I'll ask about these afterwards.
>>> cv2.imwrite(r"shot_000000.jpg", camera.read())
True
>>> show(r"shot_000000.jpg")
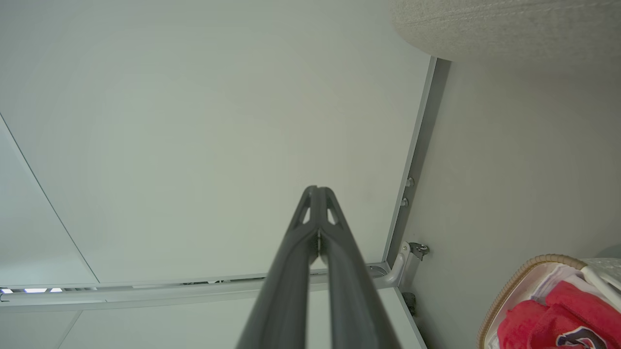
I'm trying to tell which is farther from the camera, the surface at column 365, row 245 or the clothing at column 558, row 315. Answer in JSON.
{"estimate": "surface at column 365, row 245"}
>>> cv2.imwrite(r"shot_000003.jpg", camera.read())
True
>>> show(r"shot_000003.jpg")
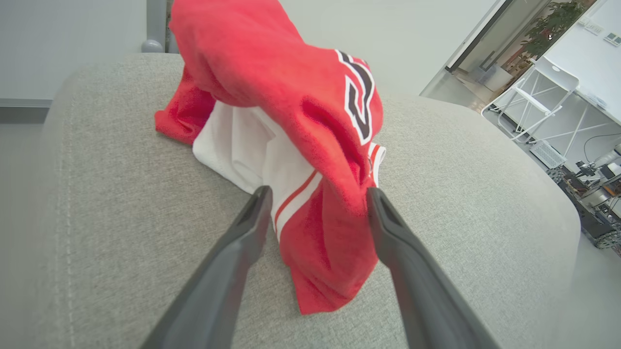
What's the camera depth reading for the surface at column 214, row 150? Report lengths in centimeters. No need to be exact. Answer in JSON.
{"estimate_cm": 18}
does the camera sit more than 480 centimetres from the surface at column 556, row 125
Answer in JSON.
{"estimate": false}
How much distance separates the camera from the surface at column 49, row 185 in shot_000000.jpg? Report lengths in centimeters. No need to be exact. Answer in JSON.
{"estimate_cm": 69}
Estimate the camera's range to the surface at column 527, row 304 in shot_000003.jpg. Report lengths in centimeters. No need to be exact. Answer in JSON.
{"estimate_cm": 23}
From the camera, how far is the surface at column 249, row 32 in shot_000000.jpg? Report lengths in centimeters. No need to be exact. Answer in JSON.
{"estimate_cm": 60}
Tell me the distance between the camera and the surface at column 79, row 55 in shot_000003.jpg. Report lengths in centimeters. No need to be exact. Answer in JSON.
{"estimate_cm": 46}
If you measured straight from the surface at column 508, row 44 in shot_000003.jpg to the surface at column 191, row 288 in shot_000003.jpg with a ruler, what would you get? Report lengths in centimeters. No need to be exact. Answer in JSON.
{"estimate_cm": 491}
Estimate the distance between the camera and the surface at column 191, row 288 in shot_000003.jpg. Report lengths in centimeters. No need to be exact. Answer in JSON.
{"estimate_cm": 6}
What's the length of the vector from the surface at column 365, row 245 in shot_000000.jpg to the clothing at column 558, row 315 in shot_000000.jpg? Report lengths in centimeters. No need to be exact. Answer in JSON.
{"estimate_cm": 77}
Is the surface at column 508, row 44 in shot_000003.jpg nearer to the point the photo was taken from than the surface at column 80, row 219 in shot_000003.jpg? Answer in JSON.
{"estimate": false}
